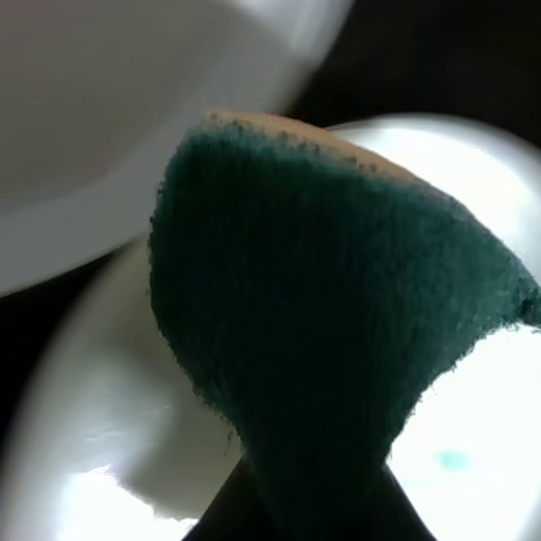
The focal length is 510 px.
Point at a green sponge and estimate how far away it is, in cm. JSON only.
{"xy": [335, 281], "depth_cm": 6.8}
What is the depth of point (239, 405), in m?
0.070
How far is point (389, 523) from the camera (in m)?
0.061
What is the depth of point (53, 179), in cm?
10.8
